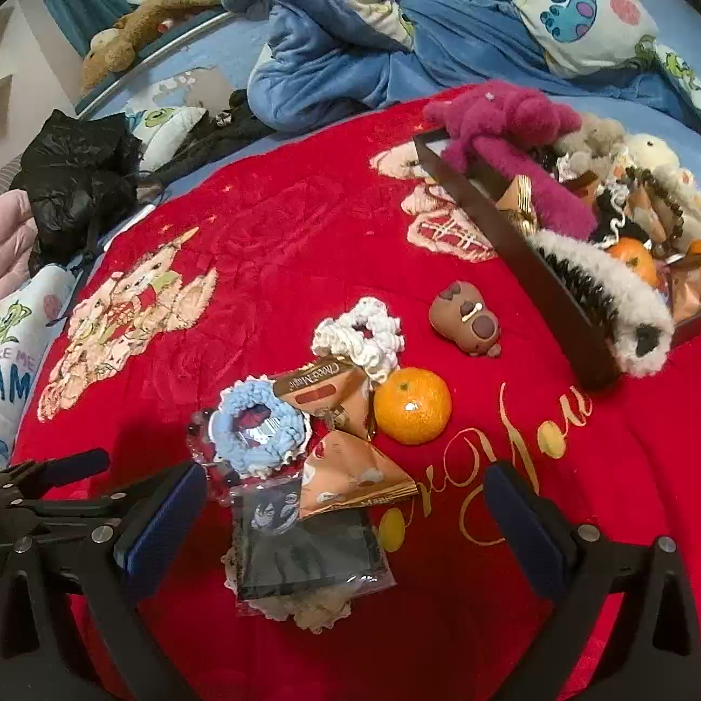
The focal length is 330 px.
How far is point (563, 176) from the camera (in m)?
0.201
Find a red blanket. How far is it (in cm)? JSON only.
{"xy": [302, 232], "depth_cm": 31.8}
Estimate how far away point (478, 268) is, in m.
0.214
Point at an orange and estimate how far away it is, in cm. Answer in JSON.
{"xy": [413, 405], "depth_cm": 15.1}
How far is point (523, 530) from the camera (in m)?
0.073
